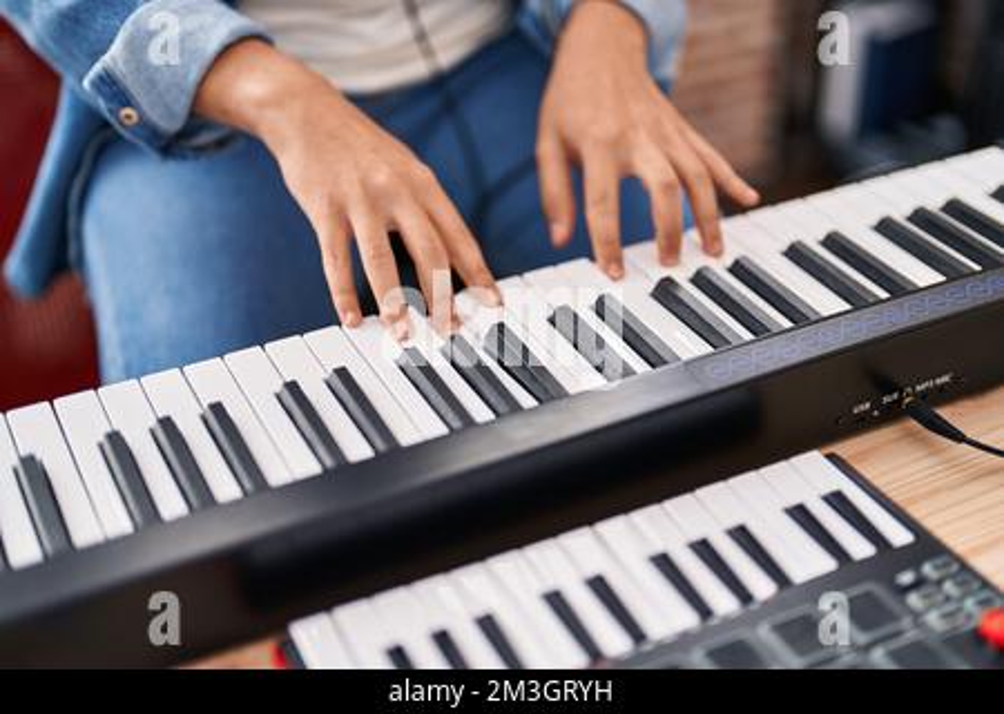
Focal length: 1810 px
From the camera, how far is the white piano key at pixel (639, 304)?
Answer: 4.1 ft
